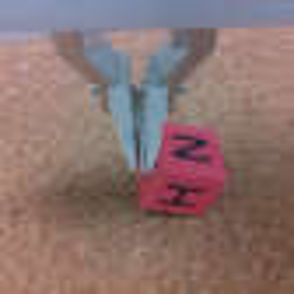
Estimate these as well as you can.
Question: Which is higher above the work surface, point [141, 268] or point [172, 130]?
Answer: Point [172, 130]

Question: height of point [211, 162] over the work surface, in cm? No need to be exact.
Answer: 3 centimeters

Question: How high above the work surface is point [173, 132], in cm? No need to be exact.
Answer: 4 centimeters

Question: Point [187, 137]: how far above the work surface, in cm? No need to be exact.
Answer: 3 centimeters

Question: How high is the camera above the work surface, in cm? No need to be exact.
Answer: 18 centimeters

